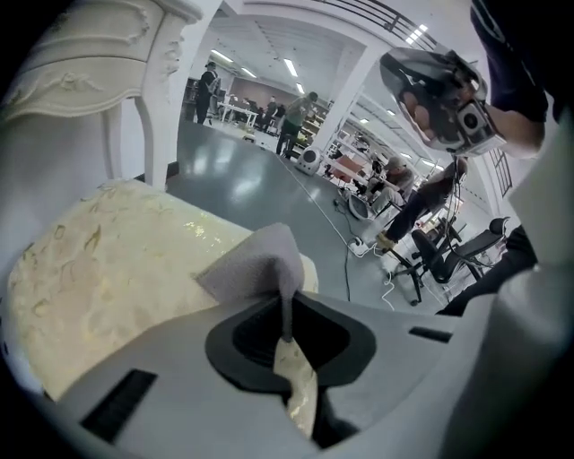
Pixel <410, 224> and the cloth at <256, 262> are 180.3 cm apart.
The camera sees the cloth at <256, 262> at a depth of 10.5 cm.
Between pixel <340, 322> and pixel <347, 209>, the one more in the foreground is pixel <340, 322>.
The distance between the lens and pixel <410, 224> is 120.5 cm.
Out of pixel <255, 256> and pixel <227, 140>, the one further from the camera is pixel <227, 140>.
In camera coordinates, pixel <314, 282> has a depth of 14.9 cm.
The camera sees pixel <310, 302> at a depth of 8.5 cm.
